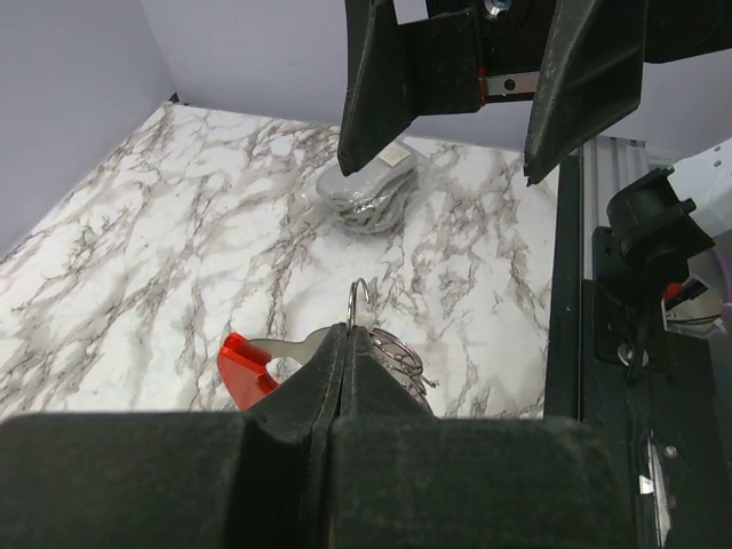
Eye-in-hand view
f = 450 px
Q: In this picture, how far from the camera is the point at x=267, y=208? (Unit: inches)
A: 25.1
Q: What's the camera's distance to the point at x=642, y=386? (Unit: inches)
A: 17.7
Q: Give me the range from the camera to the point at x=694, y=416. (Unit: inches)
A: 16.9
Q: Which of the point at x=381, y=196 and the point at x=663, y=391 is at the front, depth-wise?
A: point at x=663, y=391
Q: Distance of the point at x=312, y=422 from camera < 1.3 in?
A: No.
